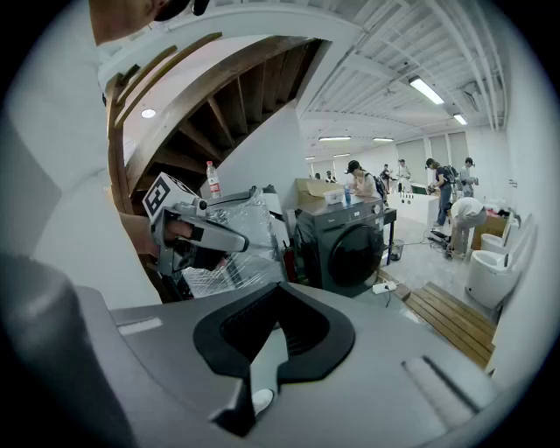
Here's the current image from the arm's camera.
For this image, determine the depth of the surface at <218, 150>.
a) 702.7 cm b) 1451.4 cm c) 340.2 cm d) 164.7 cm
d
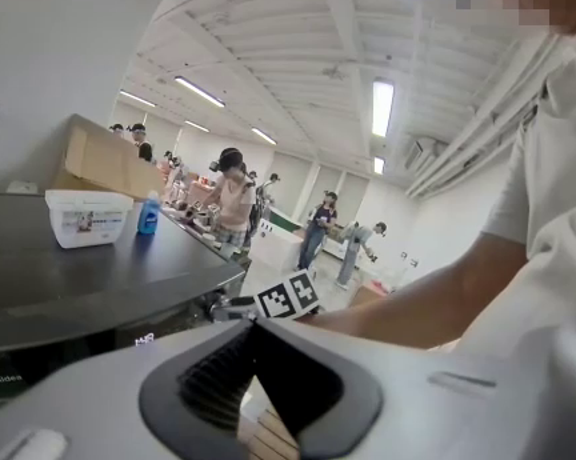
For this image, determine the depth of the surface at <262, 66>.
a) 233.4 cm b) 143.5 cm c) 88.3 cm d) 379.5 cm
a
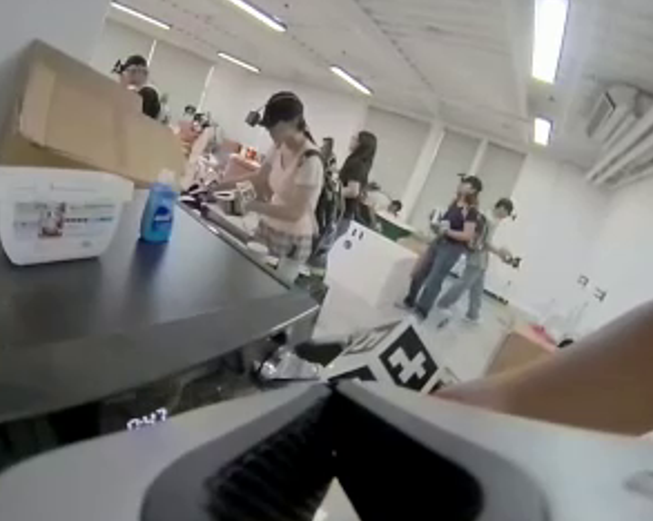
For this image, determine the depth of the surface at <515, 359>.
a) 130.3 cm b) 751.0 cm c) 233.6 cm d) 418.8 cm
c
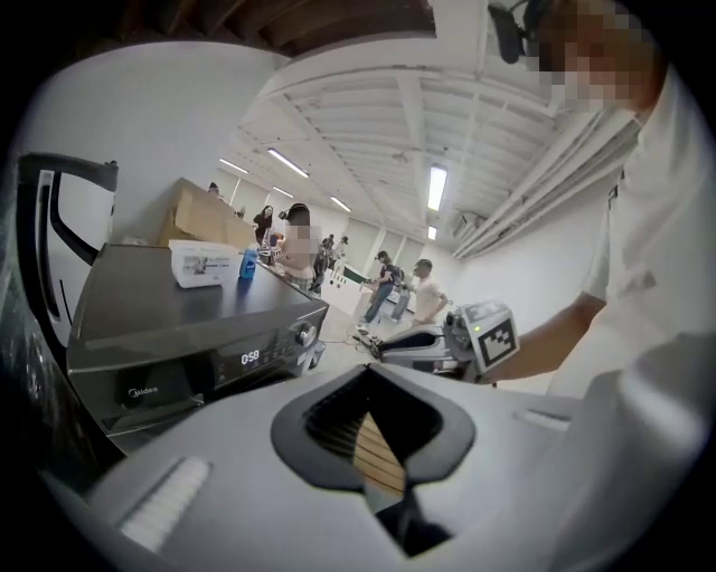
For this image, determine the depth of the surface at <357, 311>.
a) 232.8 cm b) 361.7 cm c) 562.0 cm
b
